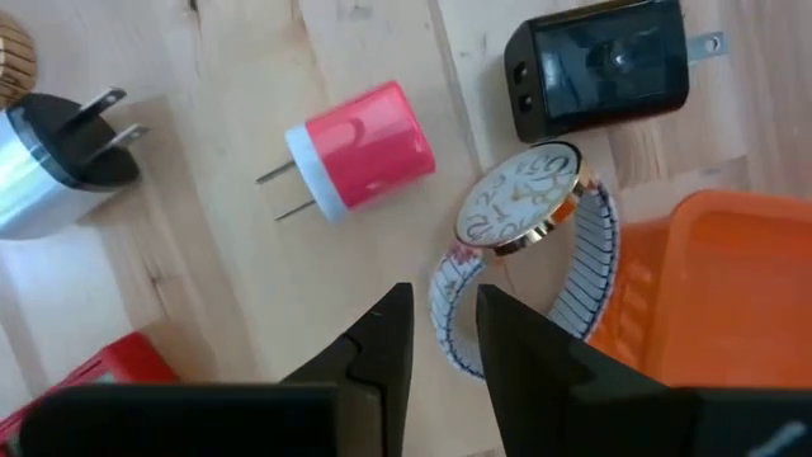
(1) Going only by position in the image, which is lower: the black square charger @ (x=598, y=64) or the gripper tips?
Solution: The gripper tips
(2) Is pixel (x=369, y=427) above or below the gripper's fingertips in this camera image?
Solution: Below
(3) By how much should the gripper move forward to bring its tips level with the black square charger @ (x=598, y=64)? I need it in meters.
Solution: About 0.015 m
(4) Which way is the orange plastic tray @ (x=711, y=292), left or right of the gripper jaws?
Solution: Right
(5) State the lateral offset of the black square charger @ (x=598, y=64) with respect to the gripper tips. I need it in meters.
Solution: 0.038 m right
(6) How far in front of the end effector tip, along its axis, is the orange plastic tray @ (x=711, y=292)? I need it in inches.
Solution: About 1.1 in
